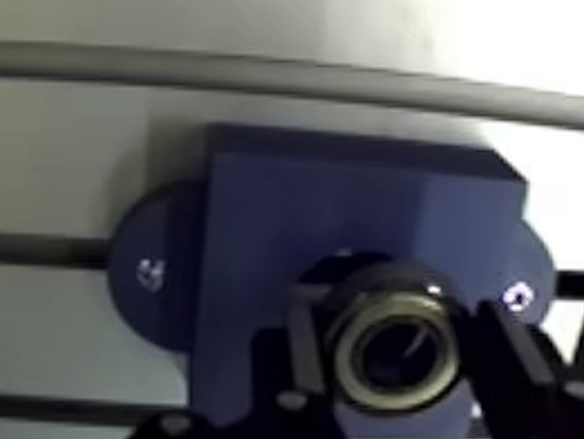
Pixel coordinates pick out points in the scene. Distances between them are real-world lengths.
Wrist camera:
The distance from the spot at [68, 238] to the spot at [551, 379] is 131 millimeters.
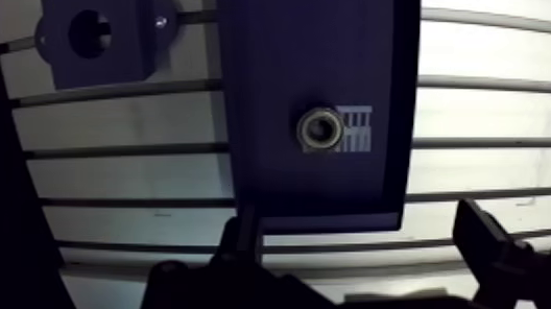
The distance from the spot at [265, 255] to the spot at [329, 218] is 85 millimeters.
